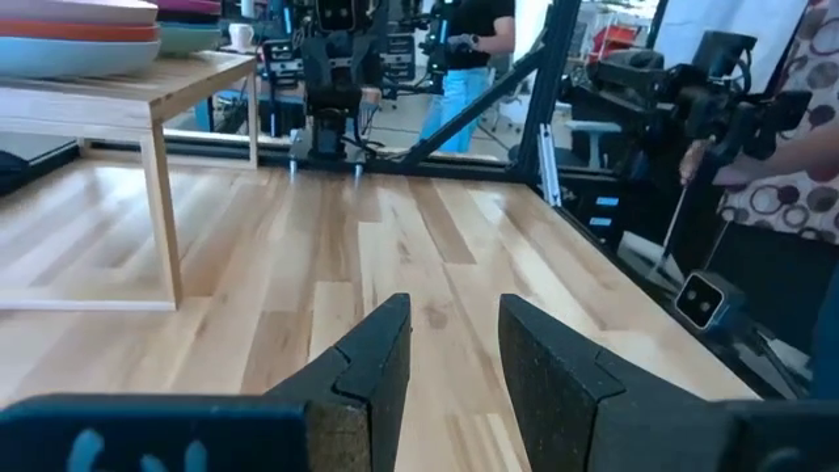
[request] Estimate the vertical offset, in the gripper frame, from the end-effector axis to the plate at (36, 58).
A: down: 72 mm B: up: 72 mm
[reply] B
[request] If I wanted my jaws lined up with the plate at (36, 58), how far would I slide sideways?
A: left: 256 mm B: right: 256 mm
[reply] A
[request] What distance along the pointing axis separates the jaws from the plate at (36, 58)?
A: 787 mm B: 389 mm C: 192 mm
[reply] C
